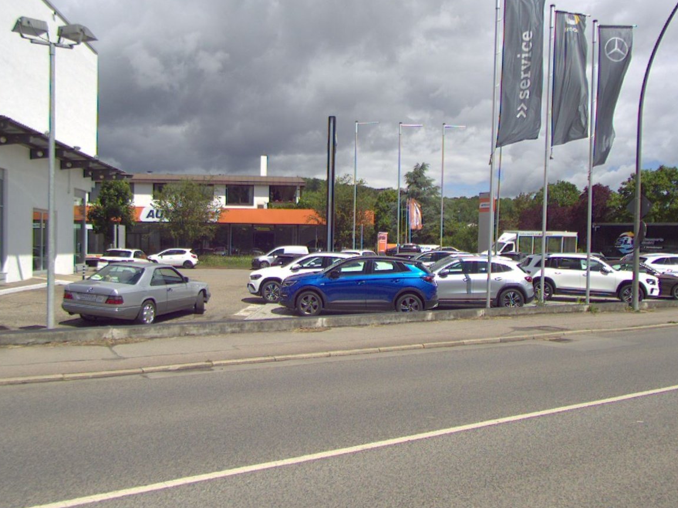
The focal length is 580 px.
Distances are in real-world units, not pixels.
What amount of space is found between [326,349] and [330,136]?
13.4 metres

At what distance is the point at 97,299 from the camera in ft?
40.2

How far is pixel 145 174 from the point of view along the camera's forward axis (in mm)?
48817

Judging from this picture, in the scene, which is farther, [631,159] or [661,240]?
[661,240]

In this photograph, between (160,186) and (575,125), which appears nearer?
(575,125)

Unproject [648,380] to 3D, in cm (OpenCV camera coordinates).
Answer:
(381, 150, 744)

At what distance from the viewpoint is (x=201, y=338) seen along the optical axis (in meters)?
9.51

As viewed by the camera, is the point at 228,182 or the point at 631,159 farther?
the point at 228,182

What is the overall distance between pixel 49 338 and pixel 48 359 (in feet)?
5.07

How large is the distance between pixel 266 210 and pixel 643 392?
1721 inches

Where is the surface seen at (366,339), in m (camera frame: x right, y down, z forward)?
(0.46, 1.43, 10.12)

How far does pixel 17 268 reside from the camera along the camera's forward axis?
2093 cm

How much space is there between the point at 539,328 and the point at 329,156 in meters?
11.3

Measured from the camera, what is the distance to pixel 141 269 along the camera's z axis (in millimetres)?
13362

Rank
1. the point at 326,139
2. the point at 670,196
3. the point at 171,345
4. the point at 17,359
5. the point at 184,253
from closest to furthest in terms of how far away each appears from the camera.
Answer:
the point at 17,359, the point at 171,345, the point at 326,139, the point at 184,253, the point at 670,196

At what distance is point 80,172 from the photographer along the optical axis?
27.8m

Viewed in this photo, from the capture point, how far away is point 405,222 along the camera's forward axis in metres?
79.0

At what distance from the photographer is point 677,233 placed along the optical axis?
1366 inches

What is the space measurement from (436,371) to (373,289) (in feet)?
25.6

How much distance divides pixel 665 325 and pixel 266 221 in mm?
39510

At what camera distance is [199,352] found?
8355 millimetres

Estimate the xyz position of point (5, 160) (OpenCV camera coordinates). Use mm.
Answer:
(-12000, -3231, 19960)

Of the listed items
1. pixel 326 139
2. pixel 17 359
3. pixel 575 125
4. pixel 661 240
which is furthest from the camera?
pixel 661 240
